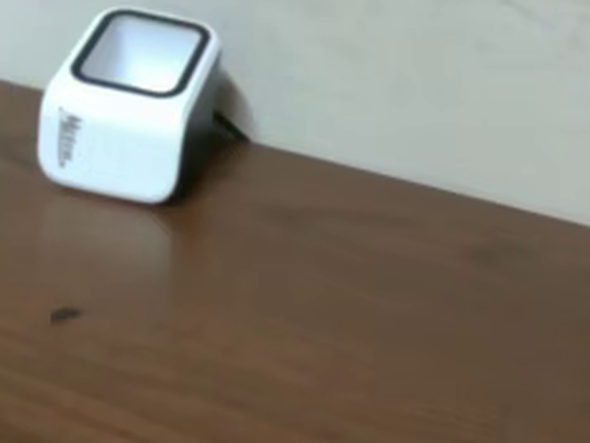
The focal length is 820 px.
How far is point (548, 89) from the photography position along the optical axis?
560mm

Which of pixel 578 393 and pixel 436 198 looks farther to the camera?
pixel 436 198

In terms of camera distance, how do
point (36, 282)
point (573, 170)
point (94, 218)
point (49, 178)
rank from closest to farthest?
point (36, 282)
point (94, 218)
point (49, 178)
point (573, 170)

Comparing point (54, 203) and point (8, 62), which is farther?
point (8, 62)

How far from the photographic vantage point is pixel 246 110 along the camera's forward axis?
0.626 meters

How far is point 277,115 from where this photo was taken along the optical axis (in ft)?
2.040

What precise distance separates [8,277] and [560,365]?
0.293m

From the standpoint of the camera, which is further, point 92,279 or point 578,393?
point 92,279

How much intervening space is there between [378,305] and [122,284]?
13.9 cm

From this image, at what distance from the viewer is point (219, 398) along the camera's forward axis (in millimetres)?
370

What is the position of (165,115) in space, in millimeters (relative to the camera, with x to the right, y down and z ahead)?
(-74, -62, 498)

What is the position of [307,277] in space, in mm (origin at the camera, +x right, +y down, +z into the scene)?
(8, 32, 474)

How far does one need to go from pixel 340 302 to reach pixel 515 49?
22.6 cm

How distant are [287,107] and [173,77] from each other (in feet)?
0.377

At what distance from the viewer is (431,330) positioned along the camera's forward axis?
0.443 meters

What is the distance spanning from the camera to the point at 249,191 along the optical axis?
561mm

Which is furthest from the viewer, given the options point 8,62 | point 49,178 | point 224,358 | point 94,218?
point 8,62

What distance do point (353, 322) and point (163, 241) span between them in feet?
0.406

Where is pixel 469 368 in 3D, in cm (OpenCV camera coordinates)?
(9.1, 7.6, 41.6)

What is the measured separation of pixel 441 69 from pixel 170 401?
12.64 inches

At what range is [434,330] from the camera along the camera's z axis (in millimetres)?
443

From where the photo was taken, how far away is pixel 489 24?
0.554m

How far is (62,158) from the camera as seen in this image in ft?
1.685
